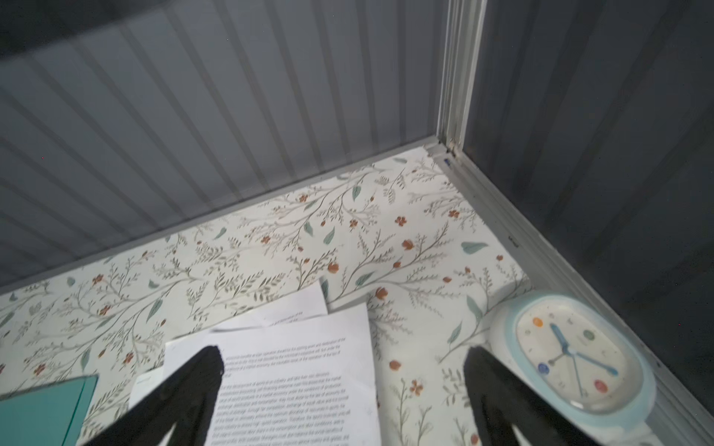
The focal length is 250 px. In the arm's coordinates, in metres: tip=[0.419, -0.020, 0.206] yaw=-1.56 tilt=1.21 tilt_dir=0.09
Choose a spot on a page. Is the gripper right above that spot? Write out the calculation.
Page: at (298, 392)
Going straight down, the gripper lands at: (382, 419)
Error right in the image ≈ -0.086 m
Error up in the image ≈ 0.024 m
Image right, in the arm's axes = (cos(yaw), sin(yaw)) = (cos(-1.56), sin(-1.56)) = (0.011, -1.000)
Image up, in the arm's axes = (-sin(yaw), cos(yaw)) = (1.000, 0.011)
Move = error right × image right + error up × image up = -0.086 × (0.011, -1.000) + 0.024 × (1.000, 0.011) = (0.023, 0.086) m
Goal = tip + move = (0.419, -0.020) + (0.023, 0.086) = (0.442, 0.066) m
Length of the move = √(0.023² + 0.086²) = 0.089 m
Lined up (within 0.02 m)? 0.089 ≥ 0.02, so no
